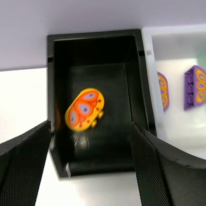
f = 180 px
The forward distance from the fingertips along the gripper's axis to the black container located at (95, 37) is 128 millimetres.
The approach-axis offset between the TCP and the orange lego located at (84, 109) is 71 millimetres.
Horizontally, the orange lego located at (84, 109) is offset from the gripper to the left.
